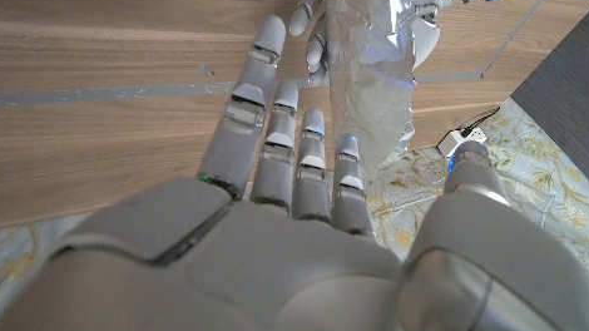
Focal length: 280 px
From where this photo was taken, how far away is the spot at pixel (x=448, y=146)? -> 80.4 centimeters
What's the depth to the spot at pixel (x=194, y=107)? -> 45.0 centimeters
what is distance of the spot at pixel (x=122, y=133) to the camera -> 45.3 centimeters
Could you check if the spot at pixel (x=105, y=162) is closer to the camera than 30 centimeters? Answer yes or no. -> no
